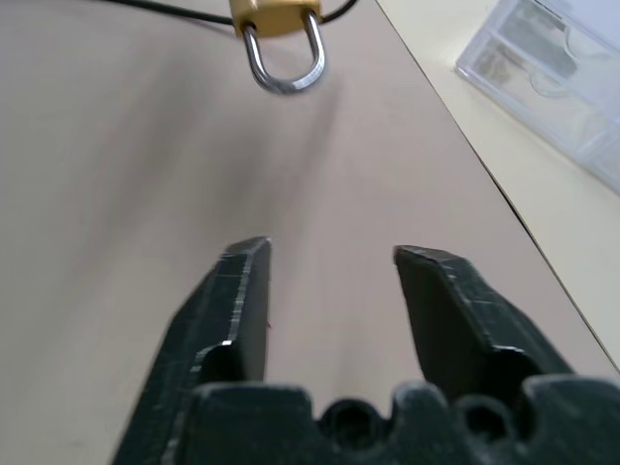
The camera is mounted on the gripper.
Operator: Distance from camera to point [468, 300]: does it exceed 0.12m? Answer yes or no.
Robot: no
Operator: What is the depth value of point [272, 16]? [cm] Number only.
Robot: 16
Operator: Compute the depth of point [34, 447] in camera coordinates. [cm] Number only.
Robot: 13
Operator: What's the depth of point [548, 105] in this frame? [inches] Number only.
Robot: 14
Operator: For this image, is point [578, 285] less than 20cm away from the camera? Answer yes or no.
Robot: no
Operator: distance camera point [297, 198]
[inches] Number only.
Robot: 9
